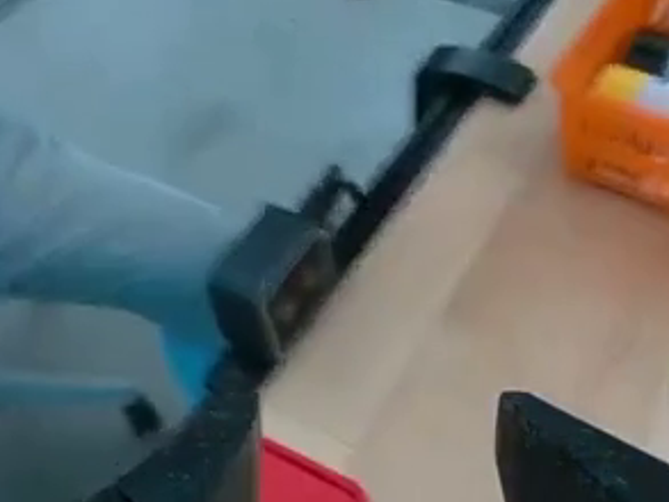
### How far away from the viewer does the spot at column 92, row 420 sit, in cm? Roughly is fine.
about 100 centimetres

### distance from camera to the spot at column 537, row 306, in cm? Roughly is fine.
about 32 centimetres

### Depth of the spot at column 656, row 436 minus depth of the spot at column 254, row 491, in cm? Roughly is fine.
about 18 centimetres

### Can you tell how far the spot at column 291, row 163 is from the camera, in cm? Roughly is fine.
about 155 centimetres

### How far away does the spot at column 30, row 190 sit from the point where this was shot, in cm? Roughly is fine.
about 66 centimetres

### Please tell me the depth of the spot at column 19, row 21 as seen from the camera. I need it in cm. Roughly is fine.
about 191 centimetres

